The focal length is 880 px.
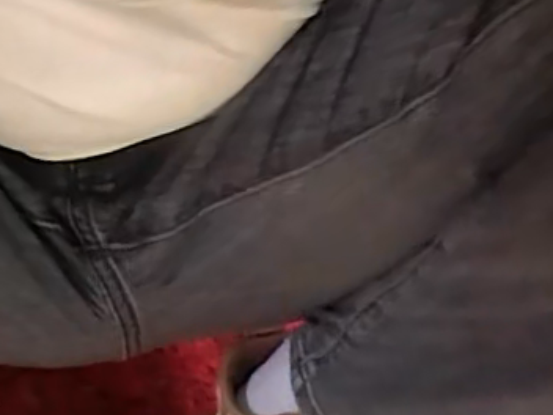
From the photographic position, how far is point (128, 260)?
1.226 ft

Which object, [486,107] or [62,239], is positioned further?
[62,239]

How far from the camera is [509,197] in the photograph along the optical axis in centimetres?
31.9

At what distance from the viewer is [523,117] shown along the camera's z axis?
11.72 inches

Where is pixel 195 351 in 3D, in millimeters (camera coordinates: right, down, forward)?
(-60, 106, 641)

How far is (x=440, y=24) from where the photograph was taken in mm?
285

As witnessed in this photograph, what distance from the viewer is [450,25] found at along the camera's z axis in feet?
0.919

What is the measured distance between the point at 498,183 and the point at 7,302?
0.673 feet

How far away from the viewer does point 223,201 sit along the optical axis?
0.352 meters

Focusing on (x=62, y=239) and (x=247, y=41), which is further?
(x=62, y=239)

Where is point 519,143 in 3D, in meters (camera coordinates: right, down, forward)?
(0.079, -0.021, 0.306)

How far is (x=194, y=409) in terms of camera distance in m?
0.593

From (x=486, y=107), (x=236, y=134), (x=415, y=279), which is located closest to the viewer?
(x=486, y=107)

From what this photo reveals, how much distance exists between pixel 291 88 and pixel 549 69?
87mm

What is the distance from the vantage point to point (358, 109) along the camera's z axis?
31.2 centimetres

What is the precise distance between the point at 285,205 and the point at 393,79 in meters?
0.070

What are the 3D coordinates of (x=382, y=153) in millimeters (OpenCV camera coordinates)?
(36, -19, 316)

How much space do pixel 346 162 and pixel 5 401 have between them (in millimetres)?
363

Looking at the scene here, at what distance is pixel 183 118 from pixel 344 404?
0.545 feet

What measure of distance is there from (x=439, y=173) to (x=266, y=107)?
6.6 cm

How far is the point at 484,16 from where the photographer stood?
274 mm

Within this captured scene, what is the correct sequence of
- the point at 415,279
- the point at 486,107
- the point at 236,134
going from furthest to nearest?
the point at 415,279 → the point at 236,134 → the point at 486,107
